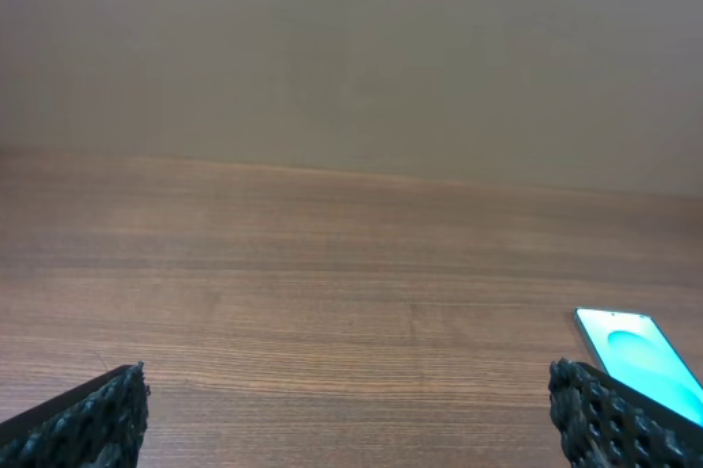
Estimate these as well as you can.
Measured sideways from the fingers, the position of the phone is 22 cm to the right.
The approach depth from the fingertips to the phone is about 20 cm.
